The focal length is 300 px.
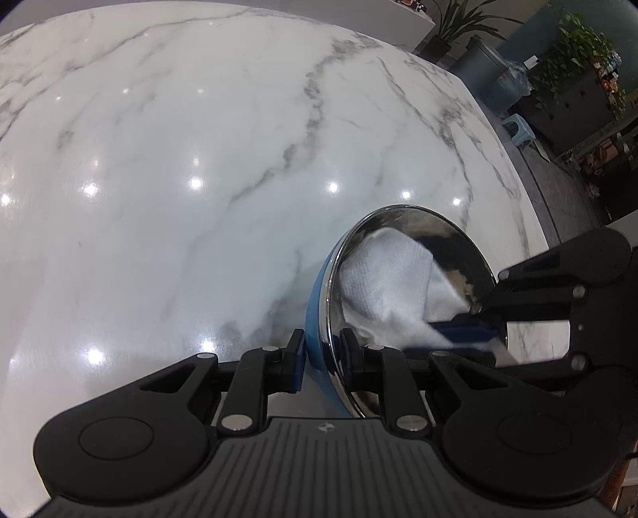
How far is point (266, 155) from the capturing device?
0.22 m

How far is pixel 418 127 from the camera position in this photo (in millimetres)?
338

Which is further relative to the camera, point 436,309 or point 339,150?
point 339,150

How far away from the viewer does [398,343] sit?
0.17 meters

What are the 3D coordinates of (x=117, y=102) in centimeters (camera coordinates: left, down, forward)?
(17.4, -13.7, 17.7)

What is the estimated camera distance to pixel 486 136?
0.45 meters

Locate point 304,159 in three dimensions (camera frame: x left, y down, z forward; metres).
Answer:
(0.017, -0.088, 0.236)

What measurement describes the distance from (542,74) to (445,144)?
7.793 feet

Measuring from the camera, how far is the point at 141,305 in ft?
0.49

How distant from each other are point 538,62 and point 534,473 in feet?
8.17

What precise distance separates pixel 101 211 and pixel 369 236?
6.77 inches

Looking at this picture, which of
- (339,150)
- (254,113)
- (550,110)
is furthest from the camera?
(550,110)

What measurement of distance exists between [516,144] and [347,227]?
2195 mm

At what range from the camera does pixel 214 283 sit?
17.3 cm

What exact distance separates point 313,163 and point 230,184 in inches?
2.92

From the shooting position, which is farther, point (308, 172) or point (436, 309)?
point (308, 172)

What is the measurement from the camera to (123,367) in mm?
132

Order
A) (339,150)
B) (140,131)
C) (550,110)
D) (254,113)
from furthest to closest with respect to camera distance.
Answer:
(550,110) > (339,150) > (254,113) > (140,131)

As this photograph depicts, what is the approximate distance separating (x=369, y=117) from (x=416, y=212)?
0.18 meters

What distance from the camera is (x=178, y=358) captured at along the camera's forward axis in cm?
14.9

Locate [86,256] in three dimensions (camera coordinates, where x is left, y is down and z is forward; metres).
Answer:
(0.146, -0.006, 0.140)

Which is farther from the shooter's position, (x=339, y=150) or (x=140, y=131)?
(x=339, y=150)

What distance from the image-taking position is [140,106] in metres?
0.18
